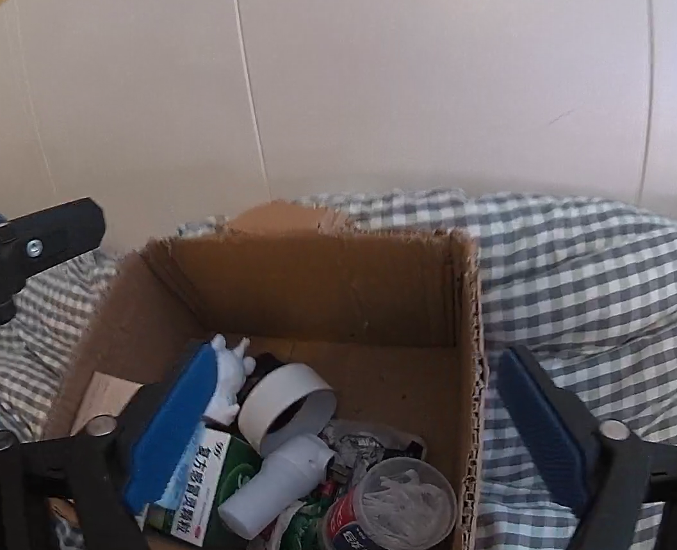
sensor-to-rumpled checked cloth near column 648, row 289 distance - 0.24 m
the cardboard box near column 296, row 321 camera range - 0.35 m
the cardboard box near column 296, row 321 → the rumpled checked cloth near column 648, row 289 length - 0.30 m
